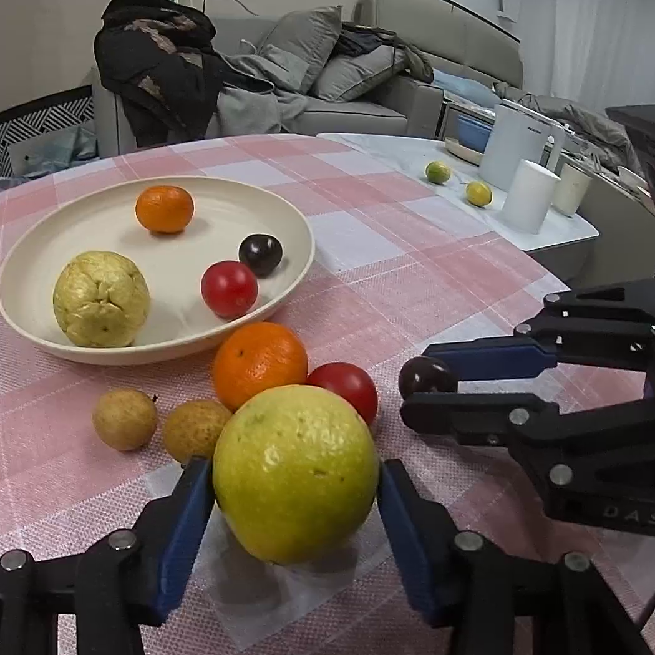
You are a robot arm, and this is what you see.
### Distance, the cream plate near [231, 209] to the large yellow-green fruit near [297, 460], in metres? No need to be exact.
0.23m

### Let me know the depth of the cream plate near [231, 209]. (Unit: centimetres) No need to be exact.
27cm

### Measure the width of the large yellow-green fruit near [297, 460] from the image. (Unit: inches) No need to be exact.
2in

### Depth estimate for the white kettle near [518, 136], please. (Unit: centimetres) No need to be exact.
65cm

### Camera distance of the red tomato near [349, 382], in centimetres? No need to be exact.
15cm

